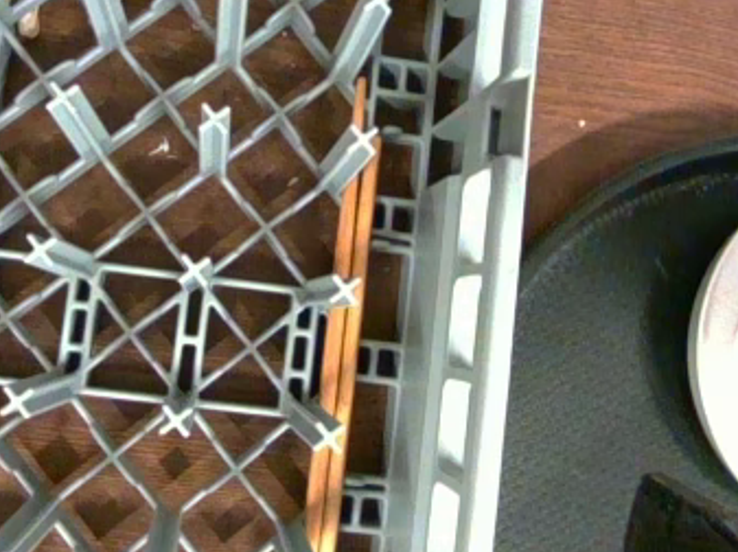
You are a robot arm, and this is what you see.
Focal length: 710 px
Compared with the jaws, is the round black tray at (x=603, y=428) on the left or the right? right
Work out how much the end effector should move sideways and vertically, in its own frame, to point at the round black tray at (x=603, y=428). 15.7 cm to the right, 15.3 cm down
